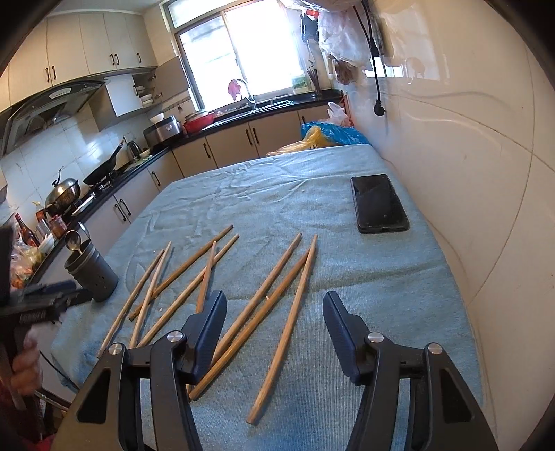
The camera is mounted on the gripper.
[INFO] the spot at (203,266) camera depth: 31 centimetres
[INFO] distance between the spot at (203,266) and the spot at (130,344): 16 centimetres
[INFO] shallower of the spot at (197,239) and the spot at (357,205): the spot at (357,205)
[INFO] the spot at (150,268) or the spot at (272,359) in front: the spot at (272,359)
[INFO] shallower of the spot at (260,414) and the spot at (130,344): the spot at (260,414)
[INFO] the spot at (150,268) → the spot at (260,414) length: 30 centimetres
